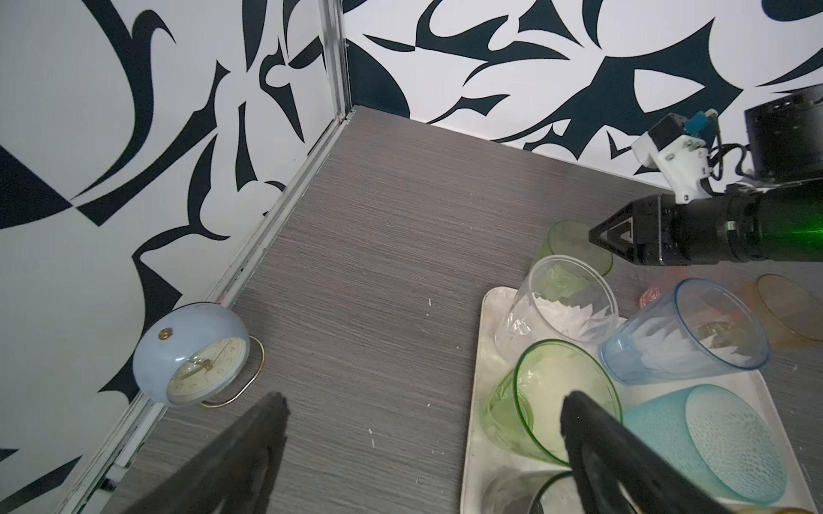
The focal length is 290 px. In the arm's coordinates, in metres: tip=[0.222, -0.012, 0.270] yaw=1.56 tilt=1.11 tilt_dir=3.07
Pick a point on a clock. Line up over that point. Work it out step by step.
Clock: at (193, 348)
Going straight down, the gripper lands at: (390, 453)
Gap right in the image ~ -0.181 m
Gap up in the image ~ 0.067 m
Image right, in the arm's axes = (cos(yaw), sin(yaw)) = (cos(1.56), sin(1.56)) = (0.011, 1.000)
Image up, in the arm's axes = (-sin(yaw), cos(yaw)) = (-1.000, 0.011)
Move = gap right * image right + gap up * image up = -0.181 * (0.011, 1.000) + 0.067 * (-1.000, 0.011) = (-0.069, -0.180) m
Goal = tip + move = (0.222, -0.012) + (-0.069, -0.180) = (0.153, -0.192) m
Length of the move = sqrt((-0.069)**2 + (-0.180)**2) = 0.193 m
Lined up to begin with (within 0.02 m)? 0.193 >= 0.02, so no
